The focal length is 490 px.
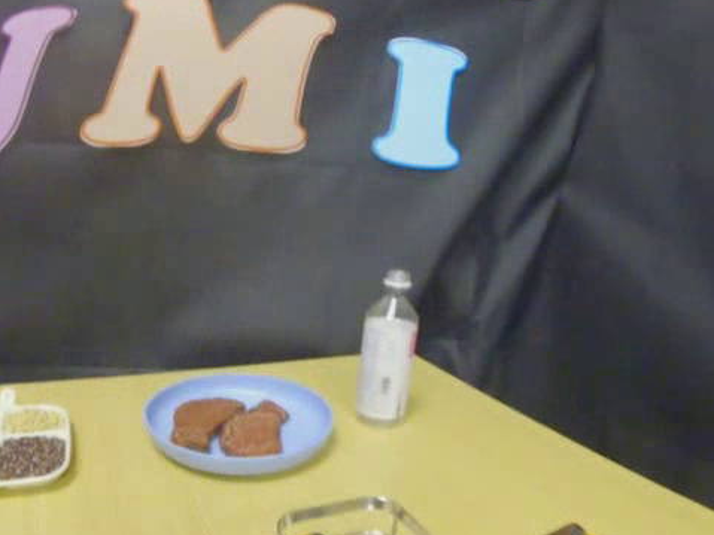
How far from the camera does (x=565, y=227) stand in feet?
3.630

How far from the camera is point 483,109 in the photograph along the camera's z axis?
98.9 centimetres

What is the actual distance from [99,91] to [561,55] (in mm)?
976

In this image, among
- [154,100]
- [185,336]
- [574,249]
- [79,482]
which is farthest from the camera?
[574,249]

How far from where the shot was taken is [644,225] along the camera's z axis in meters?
0.955

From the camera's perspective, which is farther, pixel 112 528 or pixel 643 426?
pixel 643 426

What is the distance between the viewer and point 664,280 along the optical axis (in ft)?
2.930

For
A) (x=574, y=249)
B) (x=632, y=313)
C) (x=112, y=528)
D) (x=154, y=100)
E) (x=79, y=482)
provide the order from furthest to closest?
(x=574, y=249) > (x=632, y=313) > (x=154, y=100) > (x=79, y=482) > (x=112, y=528)

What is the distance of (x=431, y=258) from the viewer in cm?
96.0

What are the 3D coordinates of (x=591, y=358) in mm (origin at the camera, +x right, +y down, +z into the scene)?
(531, 227, 1002)

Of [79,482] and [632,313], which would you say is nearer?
[79,482]

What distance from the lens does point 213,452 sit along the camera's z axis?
45.1 cm

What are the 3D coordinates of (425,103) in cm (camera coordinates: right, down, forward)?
(11.8, -37.9, 92.0)

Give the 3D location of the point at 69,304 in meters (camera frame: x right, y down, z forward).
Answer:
(-0.462, 0.040, 0.681)

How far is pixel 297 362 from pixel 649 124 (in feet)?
3.242

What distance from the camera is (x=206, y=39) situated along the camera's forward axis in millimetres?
697

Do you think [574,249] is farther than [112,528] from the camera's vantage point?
Yes

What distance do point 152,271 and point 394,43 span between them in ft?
2.089

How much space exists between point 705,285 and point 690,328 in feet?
0.366

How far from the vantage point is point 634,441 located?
2.872 feet

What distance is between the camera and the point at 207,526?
33.0 centimetres

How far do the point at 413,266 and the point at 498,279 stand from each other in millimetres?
248

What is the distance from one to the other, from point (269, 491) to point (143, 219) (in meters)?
0.525
